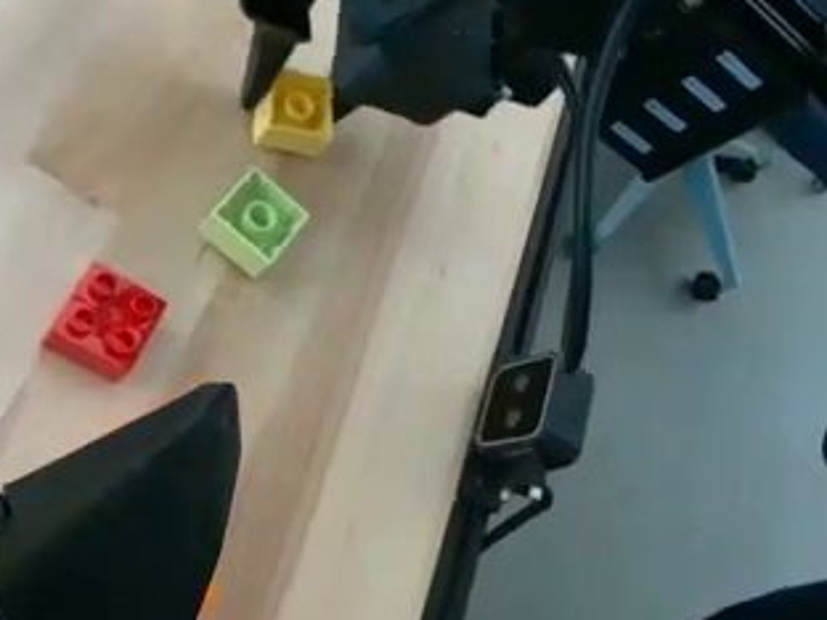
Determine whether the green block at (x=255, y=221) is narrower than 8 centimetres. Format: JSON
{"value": true}

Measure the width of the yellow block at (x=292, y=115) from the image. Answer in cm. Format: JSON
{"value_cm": 3.3}

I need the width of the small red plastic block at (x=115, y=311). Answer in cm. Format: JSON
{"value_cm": 3.1}

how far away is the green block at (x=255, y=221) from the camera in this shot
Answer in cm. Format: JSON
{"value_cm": 36.5}

